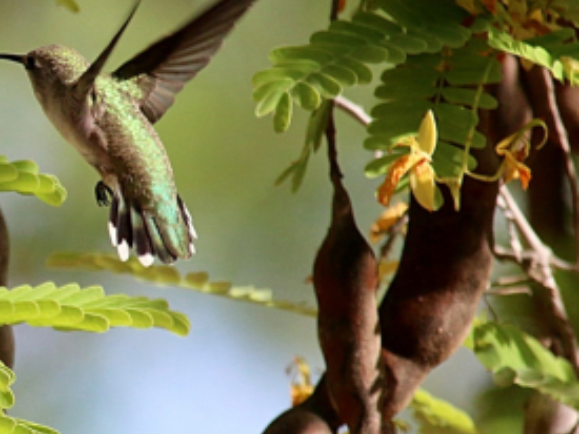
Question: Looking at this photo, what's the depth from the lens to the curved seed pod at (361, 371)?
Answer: About 588 mm

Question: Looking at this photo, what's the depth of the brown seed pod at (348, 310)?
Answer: About 591 mm

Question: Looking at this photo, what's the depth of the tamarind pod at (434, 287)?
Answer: About 607 mm

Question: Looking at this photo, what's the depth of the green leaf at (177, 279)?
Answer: About 702 mm

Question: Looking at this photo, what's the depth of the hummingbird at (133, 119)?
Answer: About 624 mm

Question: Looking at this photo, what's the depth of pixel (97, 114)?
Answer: About 610 mm

